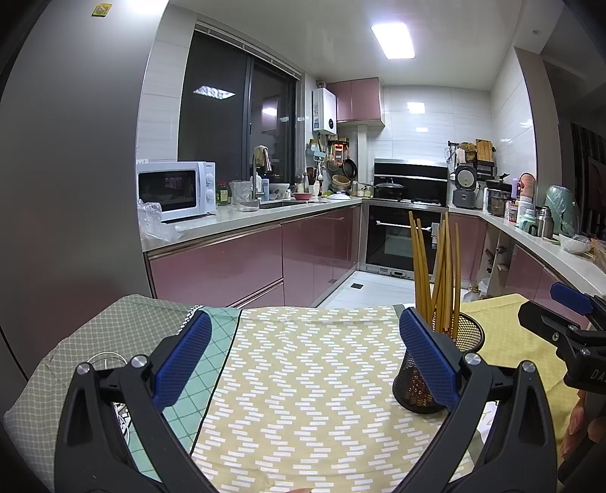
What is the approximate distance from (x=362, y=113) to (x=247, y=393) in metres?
2.876

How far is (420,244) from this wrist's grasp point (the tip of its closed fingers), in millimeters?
186

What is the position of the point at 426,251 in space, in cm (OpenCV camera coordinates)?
(122.1, 6.7, 212.6)

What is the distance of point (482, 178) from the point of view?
1.989 meters

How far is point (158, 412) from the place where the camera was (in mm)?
43

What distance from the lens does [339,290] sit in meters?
2.112

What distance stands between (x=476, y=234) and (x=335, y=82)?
2425 millimetres

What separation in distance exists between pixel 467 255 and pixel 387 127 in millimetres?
1791

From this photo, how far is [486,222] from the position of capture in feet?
5.187

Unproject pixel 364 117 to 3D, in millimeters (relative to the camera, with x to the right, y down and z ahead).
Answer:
(696, -1499, 2410)

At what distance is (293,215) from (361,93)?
6.897ft

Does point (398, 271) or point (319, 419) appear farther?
point (398, 271)

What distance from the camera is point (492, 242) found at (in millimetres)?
1442

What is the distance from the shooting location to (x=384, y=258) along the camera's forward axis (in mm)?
2425

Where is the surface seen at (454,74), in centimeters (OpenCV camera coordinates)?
(166.1, -189.8, 165.9)

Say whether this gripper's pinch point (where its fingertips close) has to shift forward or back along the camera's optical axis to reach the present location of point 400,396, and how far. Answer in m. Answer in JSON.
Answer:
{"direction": "forward", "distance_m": 0.082}

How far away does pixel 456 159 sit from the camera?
2102mm

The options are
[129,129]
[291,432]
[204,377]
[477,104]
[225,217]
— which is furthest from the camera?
[477,104]

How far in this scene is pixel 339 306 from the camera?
181.5cm

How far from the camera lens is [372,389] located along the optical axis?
23.8cm

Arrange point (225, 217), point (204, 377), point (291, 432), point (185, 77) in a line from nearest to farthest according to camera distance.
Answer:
point (291, 432) < point (204, 377) < point (225, 217) < point (185, 77)

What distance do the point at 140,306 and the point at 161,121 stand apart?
116.6 centimetres

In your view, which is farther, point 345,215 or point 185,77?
point 345,215

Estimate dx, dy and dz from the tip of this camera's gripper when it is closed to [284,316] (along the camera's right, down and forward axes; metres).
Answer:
(-0.035, 0.088, 0.254)

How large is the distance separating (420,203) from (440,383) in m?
2.340

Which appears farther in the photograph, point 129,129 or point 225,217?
point 225,217

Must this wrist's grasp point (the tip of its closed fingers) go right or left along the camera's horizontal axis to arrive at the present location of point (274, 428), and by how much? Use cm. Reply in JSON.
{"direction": "left", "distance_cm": 3.2}
